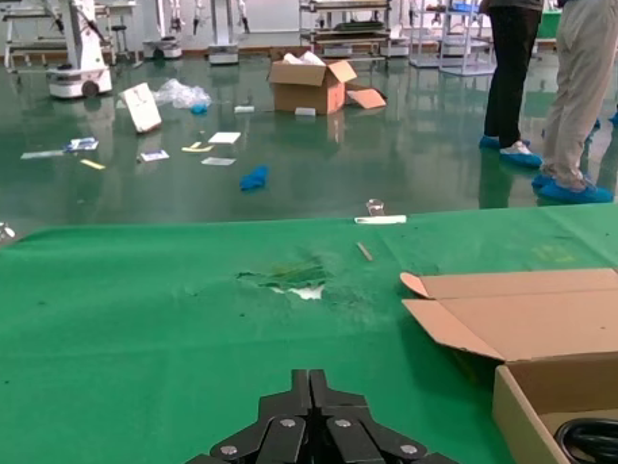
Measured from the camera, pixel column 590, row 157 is 10 feet away.
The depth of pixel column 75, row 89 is 14 feet.
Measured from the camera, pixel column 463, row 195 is 9 feet away.
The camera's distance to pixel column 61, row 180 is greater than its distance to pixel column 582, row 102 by 2 feet.
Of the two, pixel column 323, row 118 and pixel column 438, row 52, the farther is pixel column 438, row 52.
